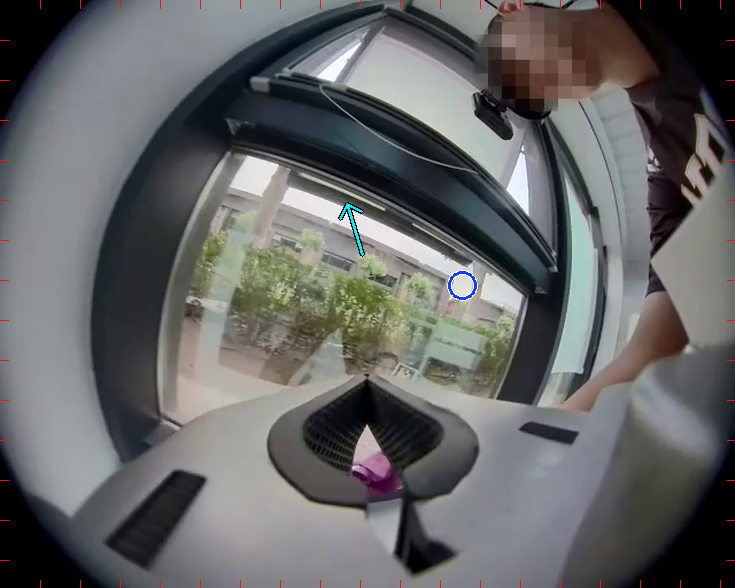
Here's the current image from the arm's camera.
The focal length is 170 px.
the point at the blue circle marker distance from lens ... 37.9 centimetres
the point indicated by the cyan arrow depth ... 29.3 centimetres
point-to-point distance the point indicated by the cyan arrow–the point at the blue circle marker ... 30.8 centimetres
